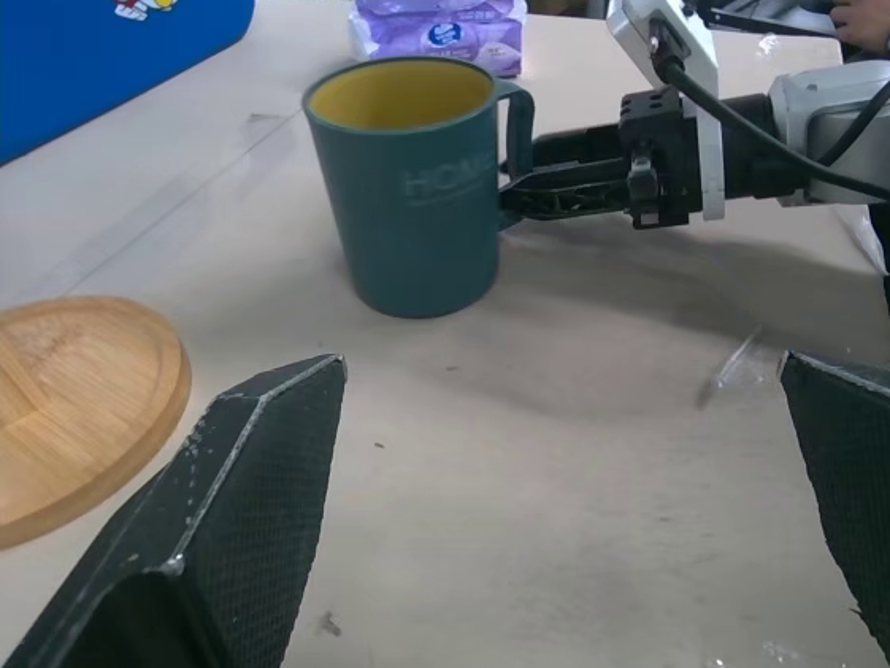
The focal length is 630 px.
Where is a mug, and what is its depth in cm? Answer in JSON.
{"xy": [421, 232], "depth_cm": 25.7}
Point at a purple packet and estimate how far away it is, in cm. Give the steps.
Location: (452, 13)
Edges: (355, 6), (520, 29)
Apparent size = √((520 − 355)² + (29 − 6)²) = 167 px
Physical size ≈ 12.6 cm
Depth = focal length × physical size / apparent size = 630 × 12.6 / 167 = 47.5 cm
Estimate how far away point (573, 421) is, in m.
0.24
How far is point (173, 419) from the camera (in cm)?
24.6
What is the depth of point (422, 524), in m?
0.21
